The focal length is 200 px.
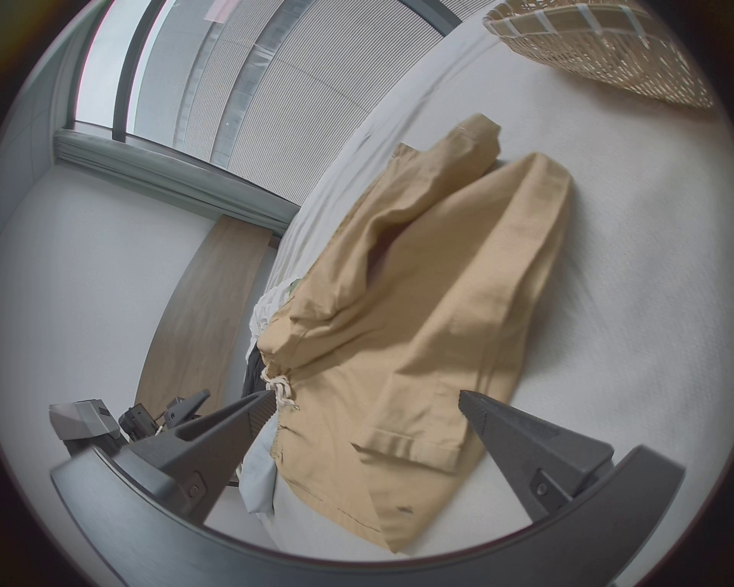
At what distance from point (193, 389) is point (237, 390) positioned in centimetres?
20.3

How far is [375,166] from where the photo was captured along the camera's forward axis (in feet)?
1.058

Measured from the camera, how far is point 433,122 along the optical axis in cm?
21.9

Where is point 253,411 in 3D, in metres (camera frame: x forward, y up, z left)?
(0.069, -0.049, 0.048)

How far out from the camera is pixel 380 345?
163 mm

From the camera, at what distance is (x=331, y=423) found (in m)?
0.196

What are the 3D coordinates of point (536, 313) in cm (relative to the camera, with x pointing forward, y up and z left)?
(8.1, -1.0, -8.7)

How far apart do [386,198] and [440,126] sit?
19.2 cm

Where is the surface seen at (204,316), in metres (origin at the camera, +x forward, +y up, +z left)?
(0.810, -0.108, 0.799)

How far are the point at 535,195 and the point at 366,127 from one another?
765mm

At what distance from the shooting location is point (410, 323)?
145 millimetres

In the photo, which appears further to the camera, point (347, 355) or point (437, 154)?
point (347, 355)

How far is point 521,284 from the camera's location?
80mm

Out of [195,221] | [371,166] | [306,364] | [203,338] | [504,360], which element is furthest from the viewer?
[195,221]

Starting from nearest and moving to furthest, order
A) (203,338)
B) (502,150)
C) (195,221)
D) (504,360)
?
1. (504,360)
2. (502,150)
3. (203,338)
4. (195,221)

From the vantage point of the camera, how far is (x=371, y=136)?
45.6cm

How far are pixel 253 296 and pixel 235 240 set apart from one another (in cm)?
40.0

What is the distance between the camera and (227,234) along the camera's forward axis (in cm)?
108.2

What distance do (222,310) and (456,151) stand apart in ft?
3.683

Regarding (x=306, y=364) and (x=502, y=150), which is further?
(x=306, y=364)

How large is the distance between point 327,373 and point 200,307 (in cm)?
99.3

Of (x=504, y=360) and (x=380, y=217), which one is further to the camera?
(x=380, y=217)

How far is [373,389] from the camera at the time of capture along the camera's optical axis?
0.154m
